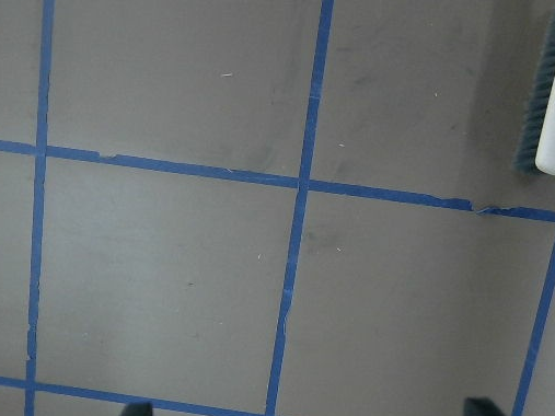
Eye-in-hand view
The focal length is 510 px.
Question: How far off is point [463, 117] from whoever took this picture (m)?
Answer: 0.450 metres

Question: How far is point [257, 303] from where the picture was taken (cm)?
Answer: 48.1 centimetres

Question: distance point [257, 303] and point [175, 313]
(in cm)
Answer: 8.0 centimetres

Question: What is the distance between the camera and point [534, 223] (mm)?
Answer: 461 millimetres

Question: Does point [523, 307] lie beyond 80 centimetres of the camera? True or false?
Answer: false

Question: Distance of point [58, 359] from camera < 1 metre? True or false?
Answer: true

